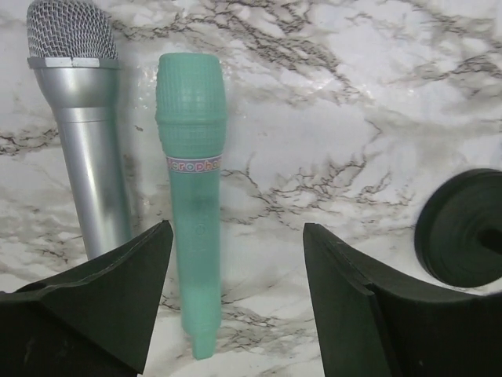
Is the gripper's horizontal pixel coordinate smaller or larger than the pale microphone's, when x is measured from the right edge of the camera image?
smaller
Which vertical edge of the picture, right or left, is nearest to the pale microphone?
left
